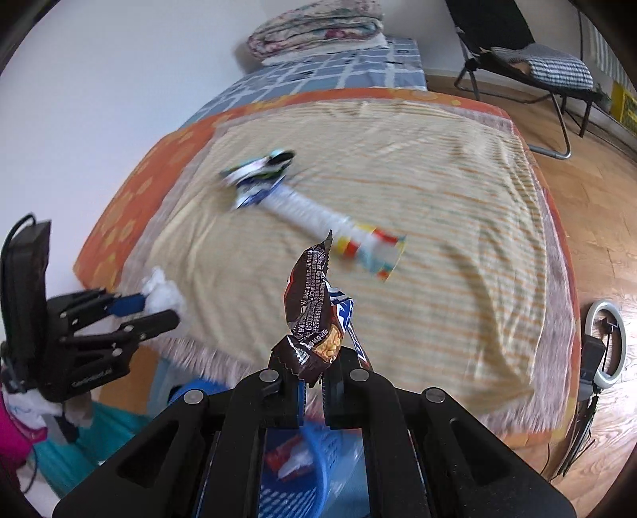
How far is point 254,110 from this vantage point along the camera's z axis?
56.1 centimetres

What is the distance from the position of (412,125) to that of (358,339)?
1.127 ft

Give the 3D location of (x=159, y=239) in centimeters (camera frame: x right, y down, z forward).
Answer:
(-24.8, -4.0, 33.6)

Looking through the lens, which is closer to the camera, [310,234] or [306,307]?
[306,307]

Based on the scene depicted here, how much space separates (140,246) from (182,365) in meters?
0.268

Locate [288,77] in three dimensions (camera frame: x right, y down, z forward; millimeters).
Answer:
(-99, -754, 772)

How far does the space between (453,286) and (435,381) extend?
8.8cm

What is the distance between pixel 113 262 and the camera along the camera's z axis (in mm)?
407

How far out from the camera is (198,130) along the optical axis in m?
0.628

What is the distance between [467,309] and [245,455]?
211 mm

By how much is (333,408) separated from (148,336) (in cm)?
16.0

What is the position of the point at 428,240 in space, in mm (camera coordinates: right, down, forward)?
(118, -25, 230)

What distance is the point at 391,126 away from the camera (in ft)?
1.120

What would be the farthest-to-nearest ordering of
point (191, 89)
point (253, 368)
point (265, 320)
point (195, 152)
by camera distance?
point (191, 89) → point (195, 152) → point (265, 320) → point (253, 368)

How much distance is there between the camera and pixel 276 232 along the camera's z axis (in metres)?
0.284

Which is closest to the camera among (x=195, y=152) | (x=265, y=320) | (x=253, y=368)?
(x=253, y=368)

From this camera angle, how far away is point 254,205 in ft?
1.049

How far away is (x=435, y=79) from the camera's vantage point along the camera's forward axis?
113.1 centimetres

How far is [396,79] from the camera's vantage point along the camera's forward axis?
524 mm

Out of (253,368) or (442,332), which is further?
(253,368)

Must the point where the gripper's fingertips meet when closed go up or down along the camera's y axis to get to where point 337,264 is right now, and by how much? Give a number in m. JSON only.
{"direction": "up", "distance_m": 0.037}

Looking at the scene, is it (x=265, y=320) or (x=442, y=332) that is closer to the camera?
(x=442, y=332)

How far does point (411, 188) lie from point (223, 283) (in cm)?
24.9

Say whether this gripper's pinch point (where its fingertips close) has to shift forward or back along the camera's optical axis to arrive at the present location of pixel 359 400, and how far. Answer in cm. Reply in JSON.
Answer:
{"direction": "back", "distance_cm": 5.9}

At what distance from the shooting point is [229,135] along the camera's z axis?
1.524 ft

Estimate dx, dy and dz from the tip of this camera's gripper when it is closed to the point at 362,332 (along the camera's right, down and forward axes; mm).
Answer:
(42, 23, 76)

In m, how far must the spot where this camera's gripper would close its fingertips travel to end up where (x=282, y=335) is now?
0.102
